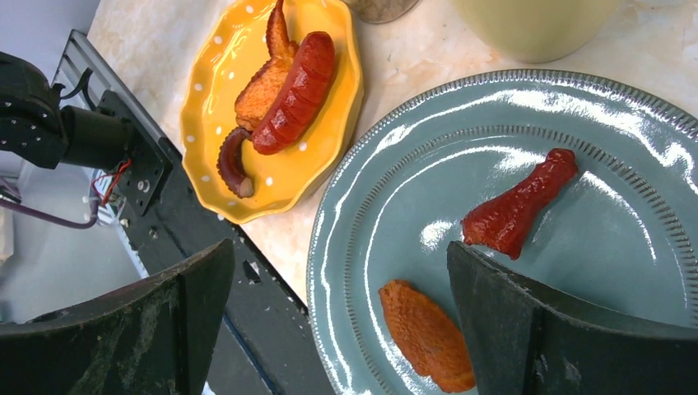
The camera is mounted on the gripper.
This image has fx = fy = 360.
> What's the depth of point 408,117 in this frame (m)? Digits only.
0.21
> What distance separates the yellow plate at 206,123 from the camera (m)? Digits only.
0.33
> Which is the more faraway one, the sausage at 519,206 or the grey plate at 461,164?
grey plate
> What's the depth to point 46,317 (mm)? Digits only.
75
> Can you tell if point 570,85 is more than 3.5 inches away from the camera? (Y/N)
Y.
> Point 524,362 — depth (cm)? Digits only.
9
